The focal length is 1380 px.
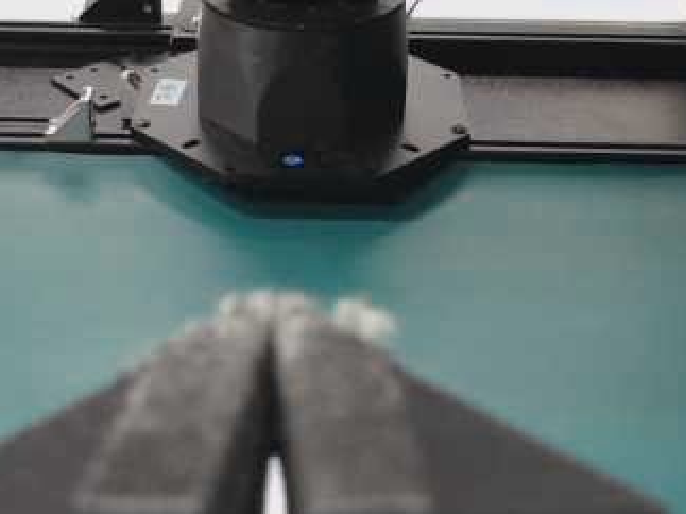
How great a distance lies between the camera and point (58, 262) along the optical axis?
718mm

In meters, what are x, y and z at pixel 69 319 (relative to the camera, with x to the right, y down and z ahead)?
(-0.134, 0.031, 0.673)

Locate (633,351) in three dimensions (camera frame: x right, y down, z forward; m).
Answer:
(0.140, 0.046, 0.668)

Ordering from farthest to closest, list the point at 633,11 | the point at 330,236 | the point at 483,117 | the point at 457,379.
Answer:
the point at 633,11
the point at 483,117
the point at 330,236
the point at 457,379

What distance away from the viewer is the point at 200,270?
71.8 cm

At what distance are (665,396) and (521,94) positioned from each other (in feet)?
1.092

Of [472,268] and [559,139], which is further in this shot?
[559,139]

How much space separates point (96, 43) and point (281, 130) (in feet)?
0.716

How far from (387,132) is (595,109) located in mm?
173

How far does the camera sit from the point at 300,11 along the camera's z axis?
2.479ft

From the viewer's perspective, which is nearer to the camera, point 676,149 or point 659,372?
point 659,372

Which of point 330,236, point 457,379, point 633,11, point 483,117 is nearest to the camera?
point 457,379

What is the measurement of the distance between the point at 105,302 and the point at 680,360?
0.282 meters

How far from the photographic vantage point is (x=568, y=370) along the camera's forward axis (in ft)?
2.138

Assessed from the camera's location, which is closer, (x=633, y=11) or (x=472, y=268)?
(x=472, y=268)

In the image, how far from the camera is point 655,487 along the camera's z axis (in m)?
0.578

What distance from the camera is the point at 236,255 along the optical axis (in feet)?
2.402

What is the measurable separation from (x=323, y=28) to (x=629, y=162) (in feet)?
0.725

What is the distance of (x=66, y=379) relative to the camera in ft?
2.069

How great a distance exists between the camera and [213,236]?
2.458 feet

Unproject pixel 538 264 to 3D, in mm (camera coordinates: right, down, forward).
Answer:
(103, 4, 735)

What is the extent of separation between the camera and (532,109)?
90.1 centimetres

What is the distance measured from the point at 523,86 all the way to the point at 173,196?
0.276 meters
